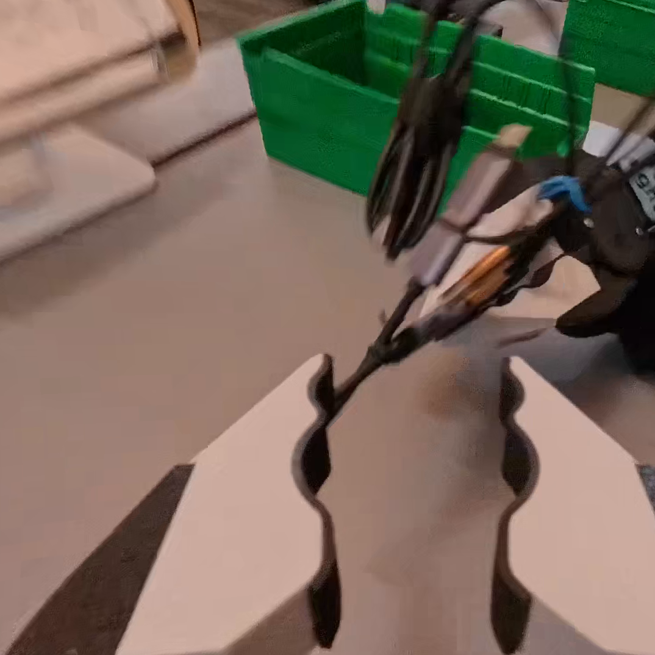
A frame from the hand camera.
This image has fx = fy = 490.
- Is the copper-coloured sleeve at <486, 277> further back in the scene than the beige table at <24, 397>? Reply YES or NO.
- NO
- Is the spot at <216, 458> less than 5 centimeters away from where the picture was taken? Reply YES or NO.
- NO
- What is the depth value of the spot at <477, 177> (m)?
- 0.161 meters
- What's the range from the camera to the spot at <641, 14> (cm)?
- 70.8 centimeters
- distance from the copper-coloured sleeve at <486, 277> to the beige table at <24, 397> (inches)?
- 11.7 inches
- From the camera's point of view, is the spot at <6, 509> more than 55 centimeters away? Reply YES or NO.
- NO
